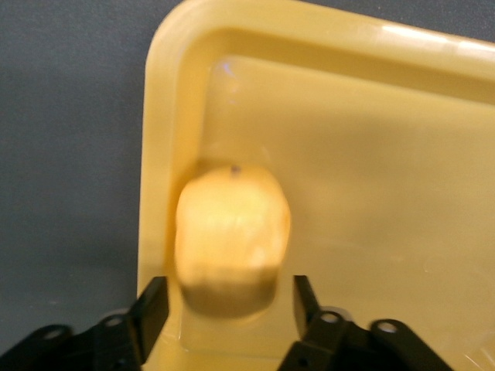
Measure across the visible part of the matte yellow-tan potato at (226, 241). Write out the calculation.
Real size ~ 5.6 cm
Opposite edges: (174, 239), (287, 245)
Size in pixels = sqrt((287 - 174)**2 + (245 - 239)**2) = 113 px
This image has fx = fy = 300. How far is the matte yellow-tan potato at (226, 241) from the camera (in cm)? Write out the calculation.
Distance = focal length * real size / size in pixels = 300 * 5.6 / 113 = 14.9 cm
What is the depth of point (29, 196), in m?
0.176
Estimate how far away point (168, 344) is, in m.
0.208
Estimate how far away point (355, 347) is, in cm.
10.3
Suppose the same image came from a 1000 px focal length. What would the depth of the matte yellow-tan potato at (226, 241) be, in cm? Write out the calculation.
Distance = focal length * real size / size in pixels = 1000 * 5.6 / 113 = 49.6 cm
